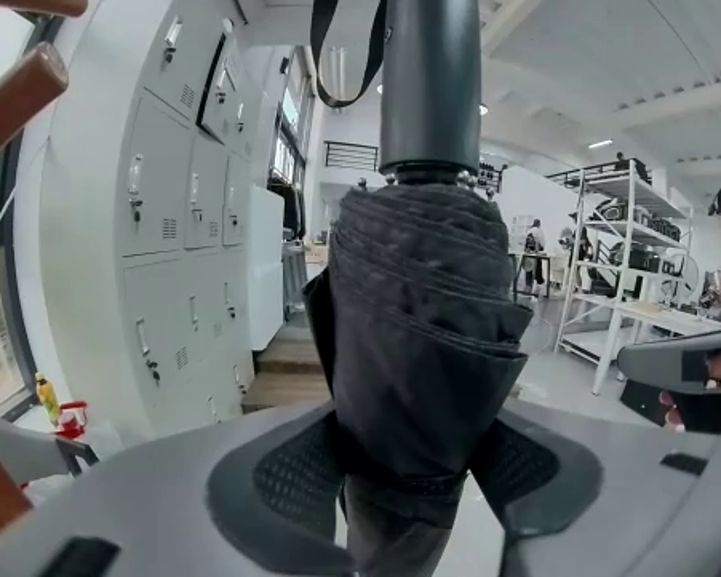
which is deeper point x=592, y=378 or point x=205, y=133
Answer: point x=592, y=378
Going by depth from the camera, is point x=590, y=408 the nearer one relative to point x=574, y=366?
Answer: yep
Between point x=226, y=96 and point x=569, y=374, what's the distance in inches? Digits only.
Answer: 119.8
